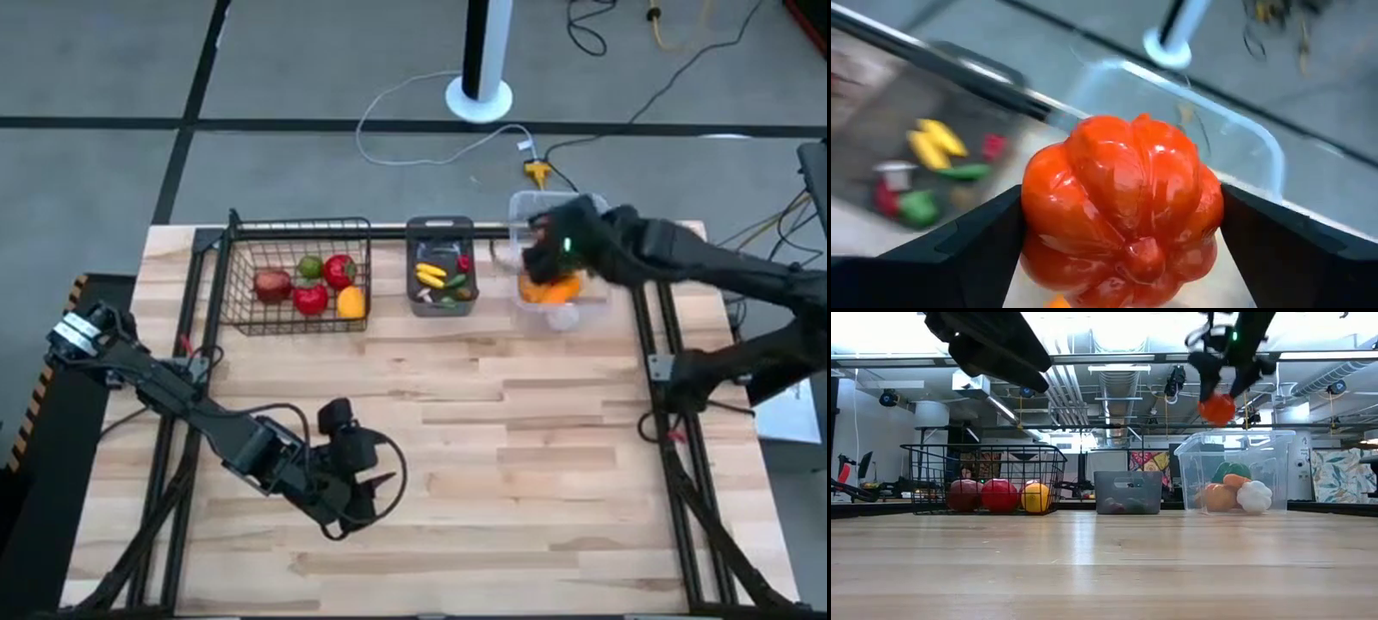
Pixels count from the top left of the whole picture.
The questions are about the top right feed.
How distant is the red-orange pepper near [1122, 201] from the gripper fingertips?
Distance from the fingertips to the red-orange pepper near [1122, 201]: 1.2 in.

